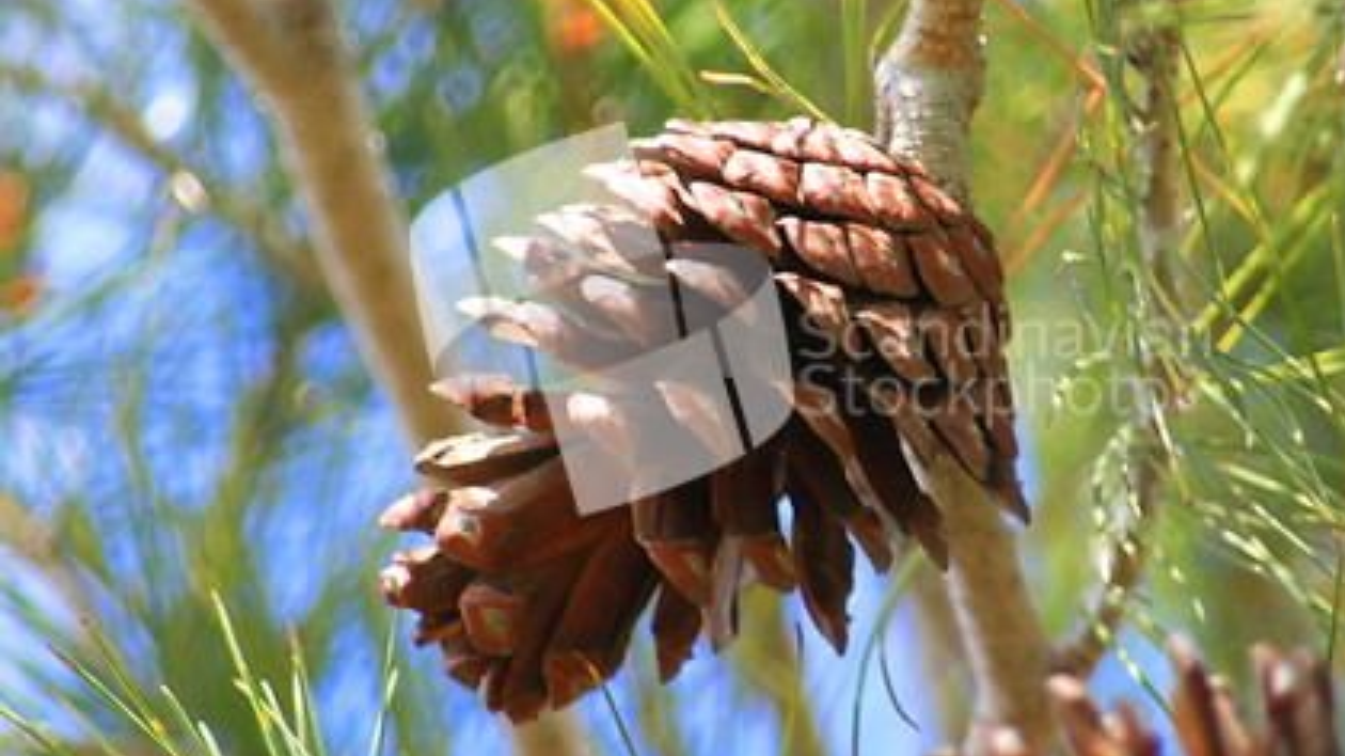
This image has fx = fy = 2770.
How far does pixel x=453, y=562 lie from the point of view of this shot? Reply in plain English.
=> The camera depth at pixel x=453, y=562 is 35.4 cm.
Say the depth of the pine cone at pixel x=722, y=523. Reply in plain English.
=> The z-distance from the camera to the pine cone at pixel x=722, y=523 is 33.6 cm.
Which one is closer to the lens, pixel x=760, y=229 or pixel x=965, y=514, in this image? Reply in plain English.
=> Between pixel x=760, y=229 and pixel x=965, y=514, the one closer to the camera is pixel x=760, y=229.
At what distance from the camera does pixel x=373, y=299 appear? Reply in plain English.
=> The camera's distance to pixel x=373, y=299 comes out to 42.3 cm.
